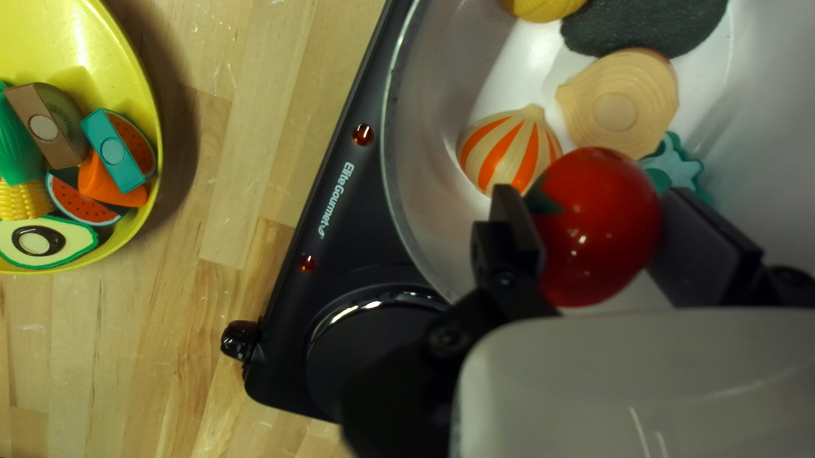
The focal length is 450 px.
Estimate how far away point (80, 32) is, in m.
0.272
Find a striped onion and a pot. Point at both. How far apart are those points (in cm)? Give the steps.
Striped onion: pixel (505, 157), depth ≈ 21.1 cm
Pot: pixel (429, 195), depth ≈ 19.6 cm
Gap in the image plane ≈ 4.1 cm
Depth gap = 21.1 - 19.6 = 1.5 cm
Distance = sqrt(gap in the image plane^2 + depth gap^2) = sqrt(4.1^2 + 1.5^2) = 4.4 cm
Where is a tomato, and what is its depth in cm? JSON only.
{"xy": [598, 225], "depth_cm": 13.9}
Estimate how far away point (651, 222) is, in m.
0.142
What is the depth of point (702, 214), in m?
0.129
